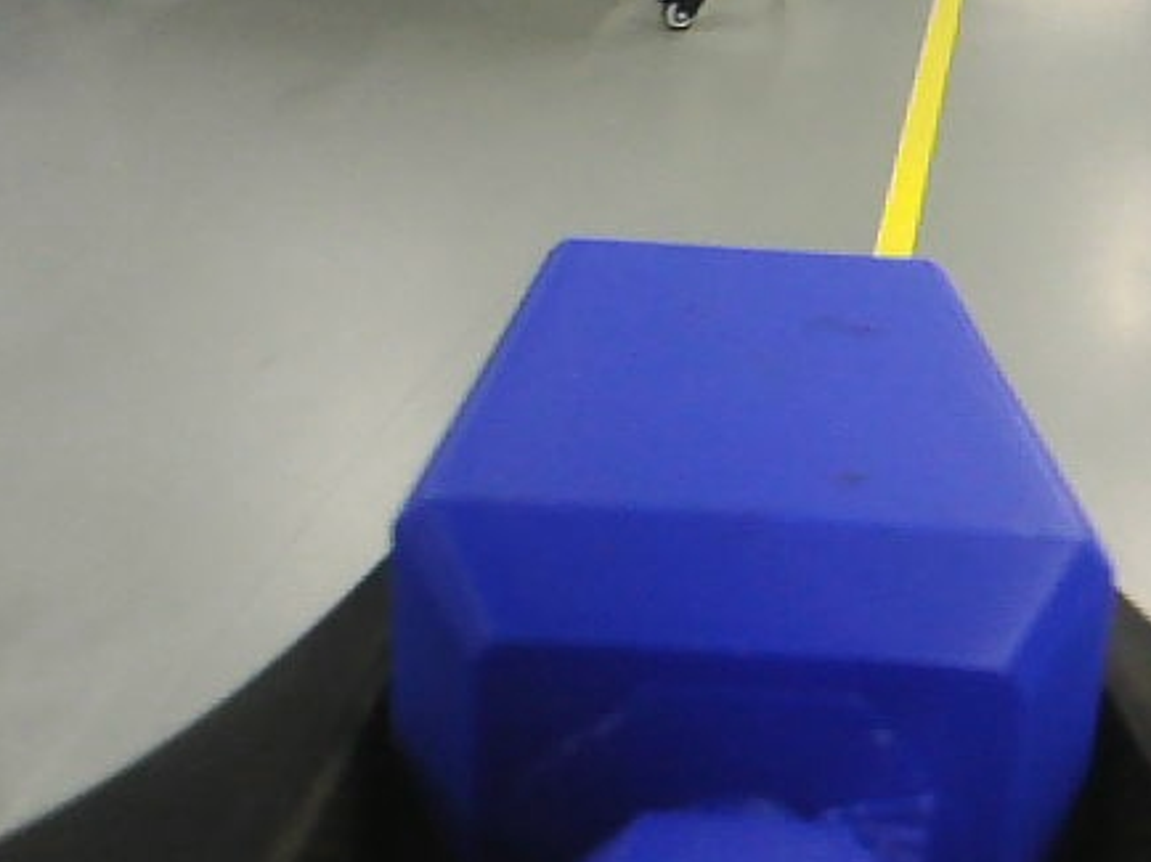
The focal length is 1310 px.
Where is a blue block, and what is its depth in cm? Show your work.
Location: (746, 545)
Endpoints: (400, 525), (1104, 639)
Size in pixels = √((1104 - 400)² + (639 - 525)²) = 713 px
True size ≈ 4.6 cm
Distance = focal length · true size / size in pixels = 1310 · 4.6 / 713 = 8.5 cm
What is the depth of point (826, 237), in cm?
194.8
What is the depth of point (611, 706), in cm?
7.6
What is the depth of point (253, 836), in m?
0.071
